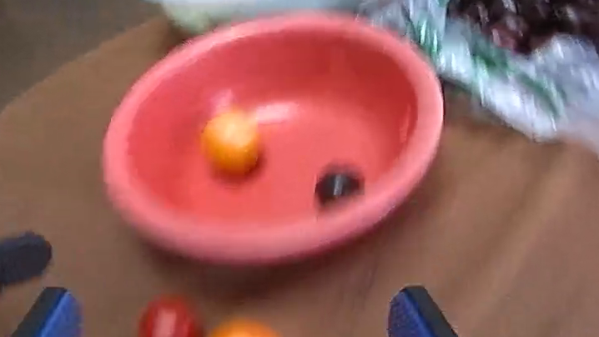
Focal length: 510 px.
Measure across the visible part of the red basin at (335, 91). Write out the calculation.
Real size ~ 18.9 cm
Edge pixels: (103, 169), (442, 110)
Size in the image = sqrt((442 - 103)**2 + (169 - 110)**2) = 344 px
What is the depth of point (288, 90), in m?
0.363
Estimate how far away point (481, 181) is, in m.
0.282
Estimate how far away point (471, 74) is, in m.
0.285
